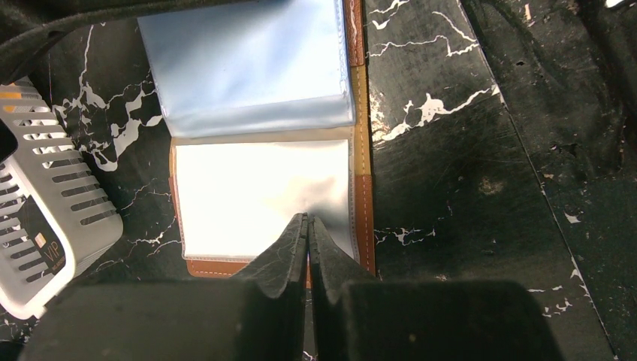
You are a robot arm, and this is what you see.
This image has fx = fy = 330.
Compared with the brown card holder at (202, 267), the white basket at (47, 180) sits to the left in the photo.
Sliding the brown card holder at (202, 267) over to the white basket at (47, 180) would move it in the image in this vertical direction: up.
